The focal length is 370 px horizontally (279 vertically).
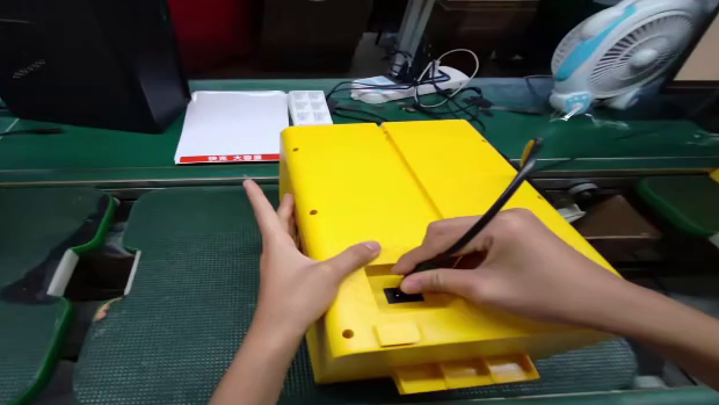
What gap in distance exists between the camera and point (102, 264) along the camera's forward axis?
58.7 cm

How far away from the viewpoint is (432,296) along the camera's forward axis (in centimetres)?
30.3

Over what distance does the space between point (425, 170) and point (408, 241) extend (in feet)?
0.393

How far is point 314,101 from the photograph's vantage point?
756mm

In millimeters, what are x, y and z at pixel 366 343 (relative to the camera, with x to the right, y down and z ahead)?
(2, 120, 242)

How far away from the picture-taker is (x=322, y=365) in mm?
336

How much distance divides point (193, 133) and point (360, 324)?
1.803ft

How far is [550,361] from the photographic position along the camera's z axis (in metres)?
0.447

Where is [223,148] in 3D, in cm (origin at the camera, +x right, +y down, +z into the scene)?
(-23.1, -12.2, 59.9)

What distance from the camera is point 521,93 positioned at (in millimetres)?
991

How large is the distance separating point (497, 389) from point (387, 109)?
0.662 m

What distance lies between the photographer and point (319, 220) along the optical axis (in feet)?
1.065

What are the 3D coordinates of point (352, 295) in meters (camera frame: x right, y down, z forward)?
(-0.007, 0.088, 0.268)

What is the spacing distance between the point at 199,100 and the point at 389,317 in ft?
2.381

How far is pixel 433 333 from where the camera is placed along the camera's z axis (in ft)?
0.839

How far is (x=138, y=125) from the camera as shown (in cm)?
60.2
